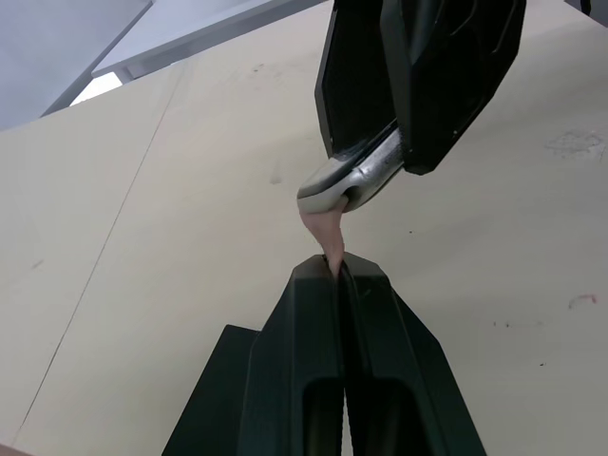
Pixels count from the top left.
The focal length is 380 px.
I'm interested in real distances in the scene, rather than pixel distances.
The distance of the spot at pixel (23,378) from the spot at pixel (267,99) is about 12.4 inches.
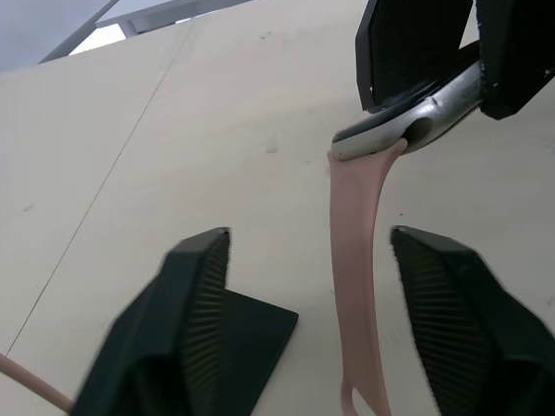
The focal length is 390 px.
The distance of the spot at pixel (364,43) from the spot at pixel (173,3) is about 34.1 inches.
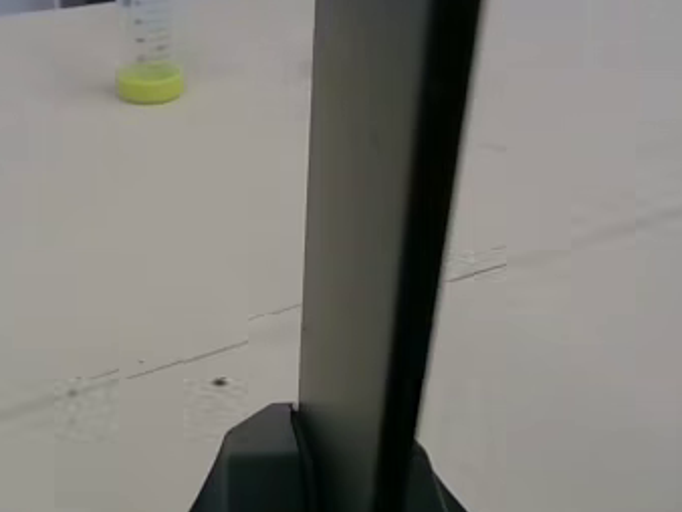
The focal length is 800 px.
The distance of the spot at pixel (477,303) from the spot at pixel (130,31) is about 9.6 inches.
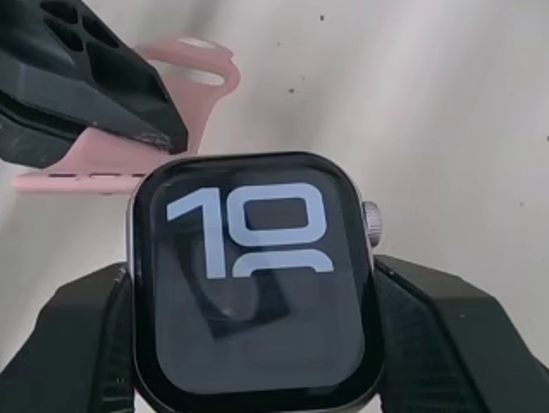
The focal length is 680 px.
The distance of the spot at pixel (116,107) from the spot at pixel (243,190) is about 1.1 inches.
